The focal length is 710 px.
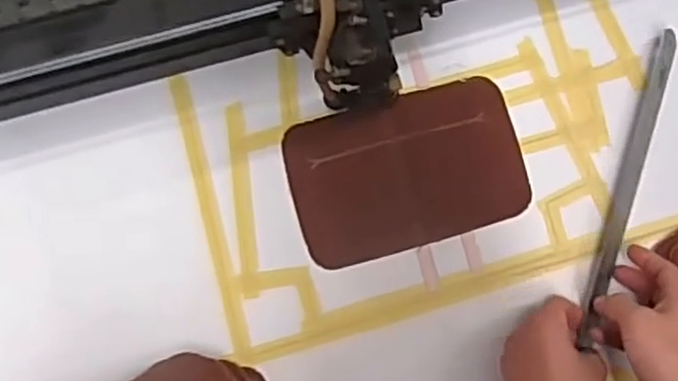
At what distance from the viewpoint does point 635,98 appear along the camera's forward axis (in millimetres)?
580

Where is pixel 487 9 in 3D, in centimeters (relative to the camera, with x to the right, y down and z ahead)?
(13.2, -16.0, 61.9)

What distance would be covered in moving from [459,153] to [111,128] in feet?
0.97

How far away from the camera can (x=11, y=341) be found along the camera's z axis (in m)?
0.65

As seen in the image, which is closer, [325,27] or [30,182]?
[325,27]

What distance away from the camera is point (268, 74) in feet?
2.13

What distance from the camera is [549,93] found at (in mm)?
599

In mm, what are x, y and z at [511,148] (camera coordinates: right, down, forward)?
(151, -37, 603)

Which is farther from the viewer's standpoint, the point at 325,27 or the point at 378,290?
the point at 378,290

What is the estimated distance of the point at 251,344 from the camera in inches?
24.33

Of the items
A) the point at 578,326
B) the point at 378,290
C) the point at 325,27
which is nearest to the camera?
the point at 325,27

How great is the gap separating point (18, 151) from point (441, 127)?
344 millimetres

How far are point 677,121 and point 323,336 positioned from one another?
358mm

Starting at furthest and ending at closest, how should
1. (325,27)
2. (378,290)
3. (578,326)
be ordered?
(378,290)
(578,326)
(325,27)

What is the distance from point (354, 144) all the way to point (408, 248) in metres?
0.10

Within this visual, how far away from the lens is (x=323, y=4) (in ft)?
1.48

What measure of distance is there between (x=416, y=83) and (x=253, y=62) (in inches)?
5.57

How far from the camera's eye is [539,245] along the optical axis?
1.924ft

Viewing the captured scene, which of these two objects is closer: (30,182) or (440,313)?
(440,313)

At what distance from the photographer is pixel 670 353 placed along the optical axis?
0.45 metres

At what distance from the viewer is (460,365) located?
1.938ft

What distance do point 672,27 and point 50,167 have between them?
1.765 feet

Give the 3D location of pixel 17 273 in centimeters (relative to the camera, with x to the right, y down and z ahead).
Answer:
(-24.9, 6.9, 65.5)
